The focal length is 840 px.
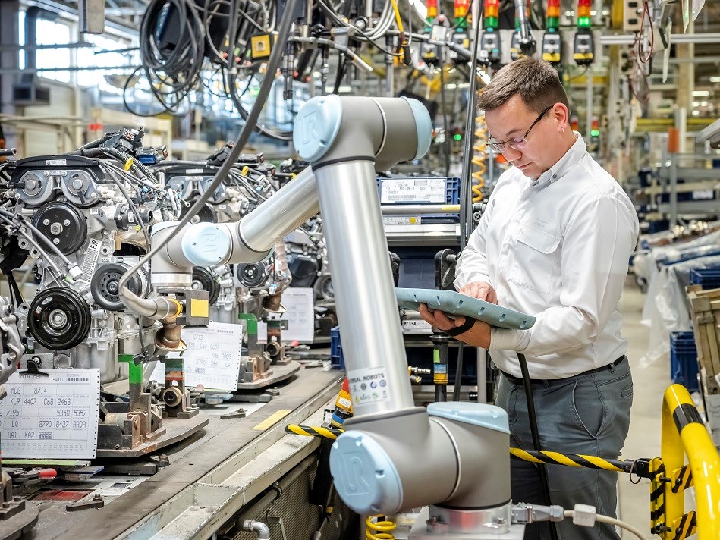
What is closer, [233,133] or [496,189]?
[496,189]

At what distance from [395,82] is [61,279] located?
8.77 m

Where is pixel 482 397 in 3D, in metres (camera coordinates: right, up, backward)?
(0.57, -0.59, -3.88)

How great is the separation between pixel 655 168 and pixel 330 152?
1326cm

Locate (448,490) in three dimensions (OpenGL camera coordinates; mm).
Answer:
(139, -344, -1311)

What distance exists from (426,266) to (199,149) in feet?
32.9

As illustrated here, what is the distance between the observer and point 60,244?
299 cm

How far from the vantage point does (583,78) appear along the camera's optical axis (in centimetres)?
1558

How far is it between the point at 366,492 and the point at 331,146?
20.4 inches

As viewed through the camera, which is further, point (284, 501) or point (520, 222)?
point (284, 501)

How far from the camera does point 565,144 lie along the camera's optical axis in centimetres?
221

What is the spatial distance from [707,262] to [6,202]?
636 centimetres

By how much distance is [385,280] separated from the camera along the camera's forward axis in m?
1.27

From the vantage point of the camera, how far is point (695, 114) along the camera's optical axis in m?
20.1

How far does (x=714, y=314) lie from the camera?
451 centimetres

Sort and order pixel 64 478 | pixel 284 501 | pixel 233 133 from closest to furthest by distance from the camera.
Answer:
pixel 64 478, pixel 284 501, pixel 233 133

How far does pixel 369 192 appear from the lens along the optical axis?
1.29 m

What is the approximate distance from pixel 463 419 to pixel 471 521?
17 cm

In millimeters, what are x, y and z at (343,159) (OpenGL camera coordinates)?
(-26, 169, -1283)

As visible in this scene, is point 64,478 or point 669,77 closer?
point 64,478

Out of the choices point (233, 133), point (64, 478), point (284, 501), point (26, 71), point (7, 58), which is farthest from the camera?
point (233, 133)

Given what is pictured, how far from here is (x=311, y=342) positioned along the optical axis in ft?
18.0

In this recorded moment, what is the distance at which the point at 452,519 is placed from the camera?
54.8 inches
